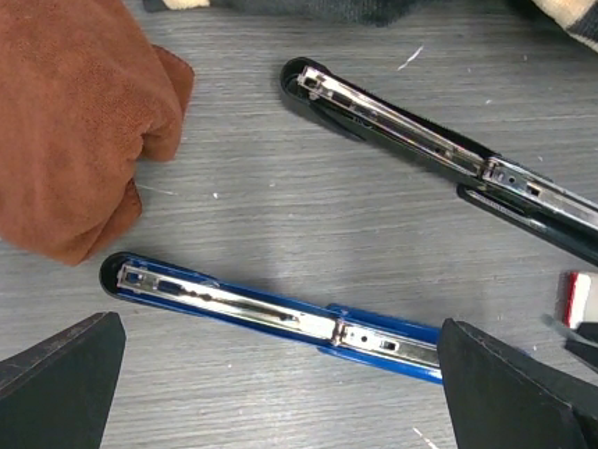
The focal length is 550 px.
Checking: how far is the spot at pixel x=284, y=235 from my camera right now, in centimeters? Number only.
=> 35.0
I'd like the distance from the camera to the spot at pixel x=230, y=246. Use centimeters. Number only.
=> 34.3
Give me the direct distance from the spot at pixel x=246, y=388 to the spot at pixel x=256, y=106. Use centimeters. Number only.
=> 17.9
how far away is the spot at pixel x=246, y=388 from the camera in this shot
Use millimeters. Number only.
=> 338
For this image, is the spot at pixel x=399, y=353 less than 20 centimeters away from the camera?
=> No
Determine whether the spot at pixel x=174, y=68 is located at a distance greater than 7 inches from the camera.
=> Yes
